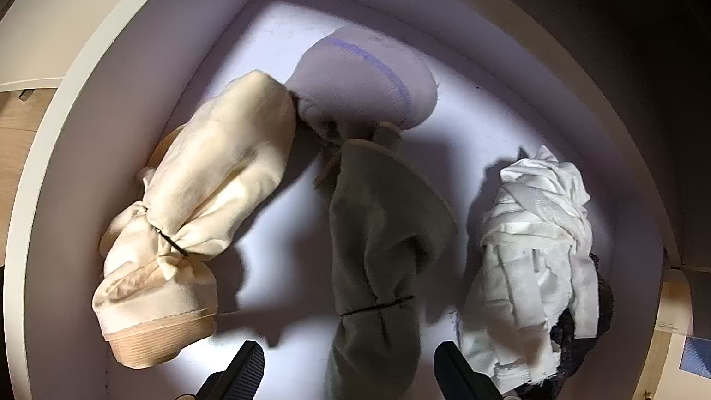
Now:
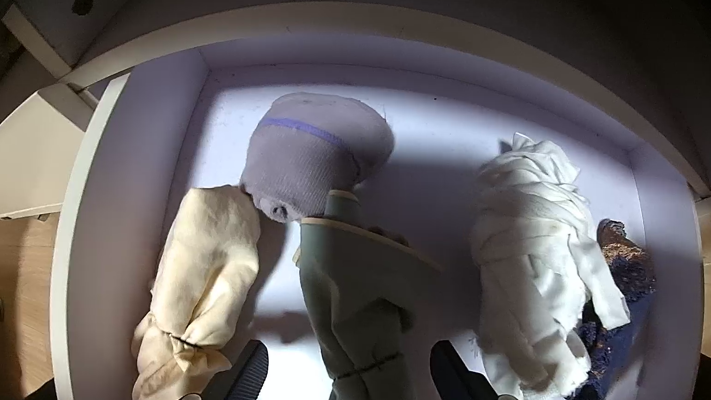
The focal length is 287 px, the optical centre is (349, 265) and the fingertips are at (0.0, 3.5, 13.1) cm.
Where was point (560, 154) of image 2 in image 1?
[579, 178]
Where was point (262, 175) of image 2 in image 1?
[319, 85]
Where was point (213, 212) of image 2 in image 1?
[267, 104]
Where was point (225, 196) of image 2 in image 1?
[282, 93]
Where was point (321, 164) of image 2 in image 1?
[381, 97]
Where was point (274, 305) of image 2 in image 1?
[272, 228]
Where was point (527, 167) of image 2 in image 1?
[550, 178]
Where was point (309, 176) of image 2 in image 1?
[367, 104]
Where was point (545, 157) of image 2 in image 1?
[568, 176]
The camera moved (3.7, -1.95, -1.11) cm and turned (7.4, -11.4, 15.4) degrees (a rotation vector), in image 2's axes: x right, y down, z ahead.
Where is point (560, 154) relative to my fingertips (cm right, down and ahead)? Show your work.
In image 1: (579, 178)
Lens distortion: too large to triangulate
Depth ≈ 15.7 cm
Right of the camera ≈ 15.7 cm
Down from the camera ≈ -8.3 cm
From the fingertips = (right, down, depth) - fingertips = (15.7, -8.3, 15.7) - (0.0, 3.5, 13.1) = (15.7, -11.8, 2.6) cm
Is that point where the fingertips would close? no
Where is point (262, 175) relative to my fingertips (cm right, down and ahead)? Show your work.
In image 1: (319, 85)
Lens distortion: large, but it mostly cancels out here
Corrected for the turn = (319, 85) rotated by (-7.4, 11.4, -15.4) degrees = (337, 141)
Shift in x = 337 - 262 = 75 px
Pixels from centre = 337 - 349 = -12 px
Depth = (focal length × move right - pixels from centre × move ahead) / shift = (287 × 3.7 - (-12) × (-1.11)) / 75 = (1061.9 - 13.32) / 75 = 1048.58 / 75 = 14.0 cm
Right of the camera ≈ -4.6 cm
Down from the camera ≈ -4.7 cm
From the fingertips = (right, down, depth) - fingertips = (-4.6, -4.7, 14.0) - (0.0, 3.5, 13.1) = (-4.6, -8.2, 0.9) cm
Is that point where the fingertips would close? no
